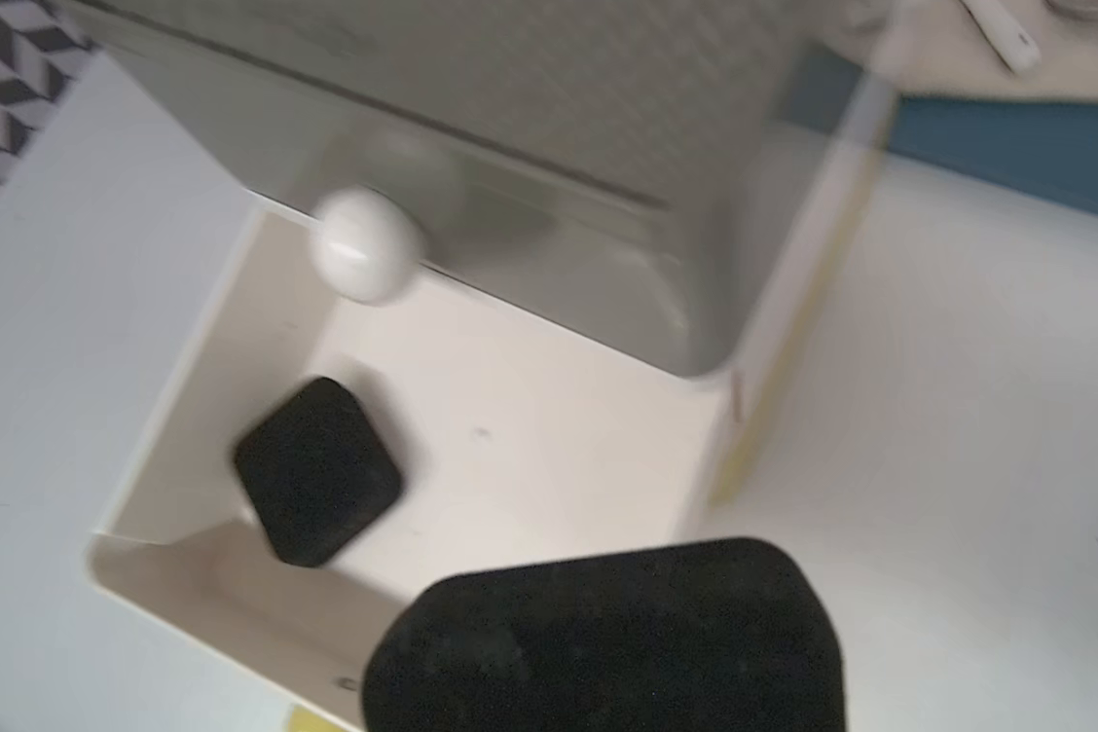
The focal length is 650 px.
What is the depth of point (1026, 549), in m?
0.297
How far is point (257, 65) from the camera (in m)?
0.150
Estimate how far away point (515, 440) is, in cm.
26.0
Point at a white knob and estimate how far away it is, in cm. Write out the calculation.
Location: (364, 237)
Edges: (326, 281), (399, 208)
Size in pixels = √((399 − 326)² + (281 − 208)²) = 103 px
Real size ≈ 2.7 cm
Distance = focal length × real size ÷ size in pixels = 650 × 2.7 ÷ 103 = 17.0 cm
